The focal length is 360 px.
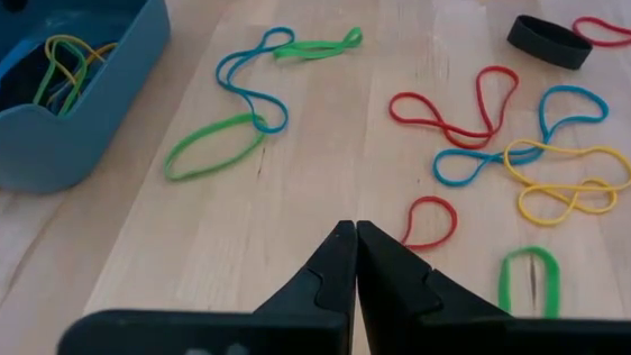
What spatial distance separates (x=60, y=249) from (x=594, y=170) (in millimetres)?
337

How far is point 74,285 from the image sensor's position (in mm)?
201

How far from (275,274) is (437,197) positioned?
109 millimetres

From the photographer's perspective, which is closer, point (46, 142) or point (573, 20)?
point (46, 142)

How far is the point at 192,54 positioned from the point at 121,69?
0.249 feet

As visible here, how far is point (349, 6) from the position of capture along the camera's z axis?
13.35 inches

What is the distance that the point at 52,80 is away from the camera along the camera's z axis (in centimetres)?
26.8

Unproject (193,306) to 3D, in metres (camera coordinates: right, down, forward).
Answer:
(-0.066, 0.069, 0.194)

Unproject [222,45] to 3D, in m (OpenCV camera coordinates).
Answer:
(-0.080, -0.114, 0.312)

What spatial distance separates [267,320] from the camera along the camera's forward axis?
0.035 meters

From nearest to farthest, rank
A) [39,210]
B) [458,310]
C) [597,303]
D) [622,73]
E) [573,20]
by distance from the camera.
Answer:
[458,310]
[597,303]
[39,210]
[622,73]
[573,20]

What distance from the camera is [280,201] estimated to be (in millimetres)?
228

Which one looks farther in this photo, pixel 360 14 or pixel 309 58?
pixel 360 14

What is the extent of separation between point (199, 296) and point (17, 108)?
0.129m

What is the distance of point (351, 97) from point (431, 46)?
3.57 inches

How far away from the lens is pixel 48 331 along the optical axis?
0.188m

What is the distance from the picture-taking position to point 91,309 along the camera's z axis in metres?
0.194

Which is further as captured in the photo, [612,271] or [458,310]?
[612,271]

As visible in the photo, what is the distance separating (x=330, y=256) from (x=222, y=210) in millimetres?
158

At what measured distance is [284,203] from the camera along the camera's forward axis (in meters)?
0.227

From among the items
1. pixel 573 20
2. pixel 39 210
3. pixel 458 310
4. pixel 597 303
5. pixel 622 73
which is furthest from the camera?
pixel 573 20

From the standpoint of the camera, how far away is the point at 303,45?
30.3 centimetres

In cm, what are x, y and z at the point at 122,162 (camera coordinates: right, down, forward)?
(-13.2, -1.0, 24.6)
